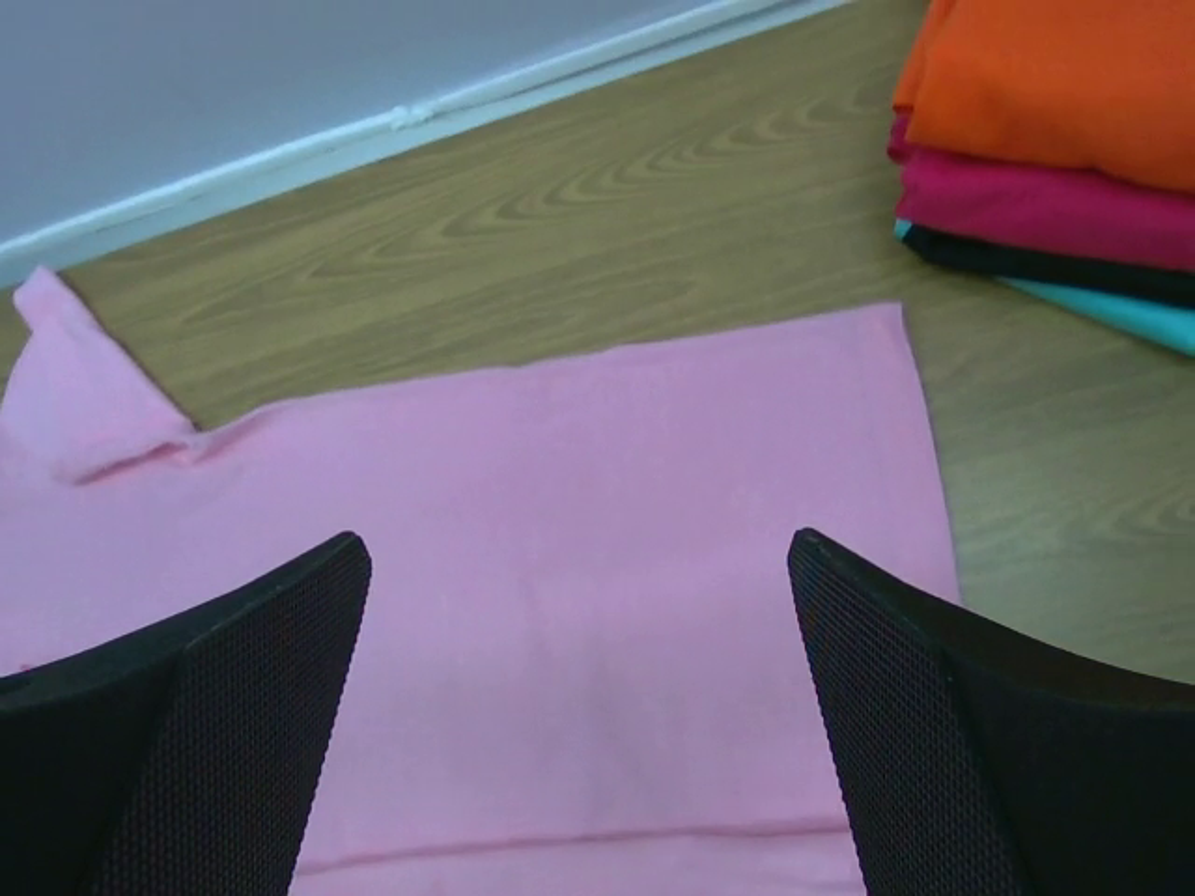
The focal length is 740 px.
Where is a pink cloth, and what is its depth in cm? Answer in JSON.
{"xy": [1027, 206], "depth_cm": 28.6}
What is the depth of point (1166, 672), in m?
0.294
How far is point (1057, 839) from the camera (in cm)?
6.3
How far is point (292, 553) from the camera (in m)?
0.417
